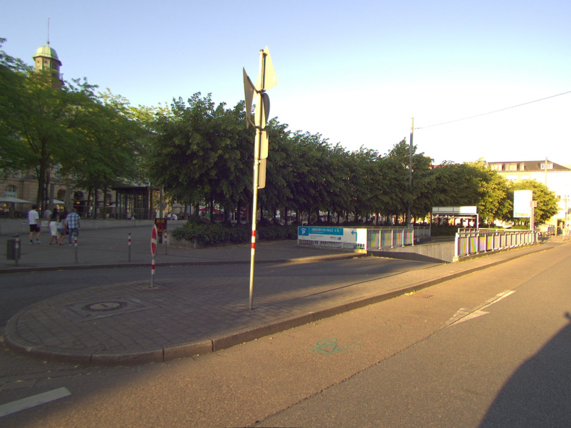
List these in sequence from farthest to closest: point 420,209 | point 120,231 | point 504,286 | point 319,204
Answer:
point 420,209 → point 319,204 → point 120,231 → point 504,286

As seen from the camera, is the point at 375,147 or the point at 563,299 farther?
the point at 375,147

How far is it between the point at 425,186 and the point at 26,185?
6259 cm

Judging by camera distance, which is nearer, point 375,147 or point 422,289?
point 422,289

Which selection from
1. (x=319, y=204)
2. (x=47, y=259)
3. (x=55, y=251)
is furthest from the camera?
(x=319, y=204)

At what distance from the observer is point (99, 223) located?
27659mm

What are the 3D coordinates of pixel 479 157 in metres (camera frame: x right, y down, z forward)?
(21.98, -6.18, 41.27)

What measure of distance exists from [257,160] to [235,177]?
11.8m

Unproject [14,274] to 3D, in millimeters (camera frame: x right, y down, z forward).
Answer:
(-7135, 1536, 8891)

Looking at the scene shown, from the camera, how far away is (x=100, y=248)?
47.4 ft

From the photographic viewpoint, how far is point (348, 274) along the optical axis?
9764 millimetres

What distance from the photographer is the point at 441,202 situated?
3574cm

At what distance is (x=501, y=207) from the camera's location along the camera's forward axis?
41.6m

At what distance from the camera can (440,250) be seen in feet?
79.1

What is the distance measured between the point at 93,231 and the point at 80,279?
1633cm

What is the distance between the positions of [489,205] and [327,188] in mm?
23478

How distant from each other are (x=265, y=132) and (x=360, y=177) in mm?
25886

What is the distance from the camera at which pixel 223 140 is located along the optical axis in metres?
15.9

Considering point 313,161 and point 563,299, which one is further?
point 313,161

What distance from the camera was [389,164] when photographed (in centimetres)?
3244

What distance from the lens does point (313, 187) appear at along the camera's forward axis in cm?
2591

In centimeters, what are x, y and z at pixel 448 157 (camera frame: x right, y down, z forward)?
(1716, -577, 3819)

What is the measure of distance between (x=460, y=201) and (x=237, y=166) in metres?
28.8
